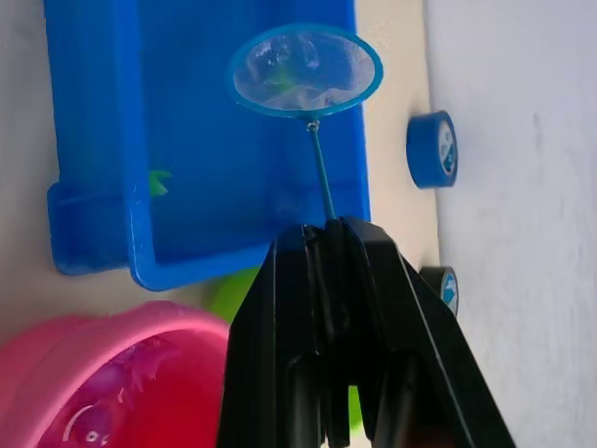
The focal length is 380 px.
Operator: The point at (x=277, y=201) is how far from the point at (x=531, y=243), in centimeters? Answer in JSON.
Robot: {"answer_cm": 49.4}
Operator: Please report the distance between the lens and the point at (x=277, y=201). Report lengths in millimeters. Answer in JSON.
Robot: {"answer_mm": 280}
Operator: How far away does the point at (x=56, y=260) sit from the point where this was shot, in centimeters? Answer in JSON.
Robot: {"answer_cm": 17.3}
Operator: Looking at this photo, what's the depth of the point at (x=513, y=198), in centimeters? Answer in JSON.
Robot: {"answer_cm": 59.9}
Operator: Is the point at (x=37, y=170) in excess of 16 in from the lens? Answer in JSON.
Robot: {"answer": false}
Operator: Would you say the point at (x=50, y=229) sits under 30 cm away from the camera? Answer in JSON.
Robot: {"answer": true}
